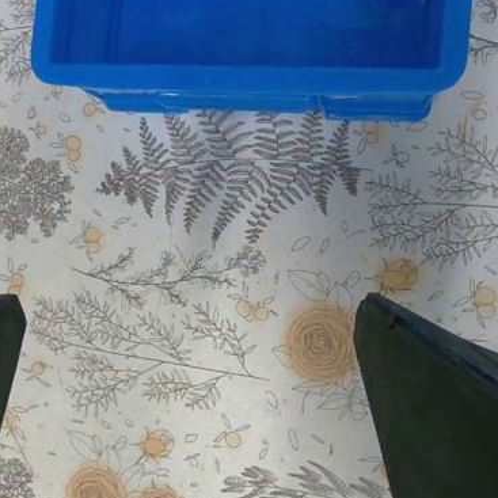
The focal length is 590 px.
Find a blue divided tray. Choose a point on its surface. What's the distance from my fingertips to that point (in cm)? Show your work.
Where the fingertips would meet: pixel (185, 304), depth ≈ 14.9 cm
Blue divided tray: pixel (224, 4), depth ≈ 34.7 cm
Ahead = object depth - fingertip depth = 34.7 - 14.9 = 19.8 cm
Right of the fingertips ≈ 2.2 cm
Down from the fingertips ≈ -15.3 cm
Straight-line distance = √(ahead² + right² + down²) = √(19.8² + 2.2² + (-15.3)²) = 25.1 cm
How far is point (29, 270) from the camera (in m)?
0.38
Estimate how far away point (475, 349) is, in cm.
10.2
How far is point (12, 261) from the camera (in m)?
0.38
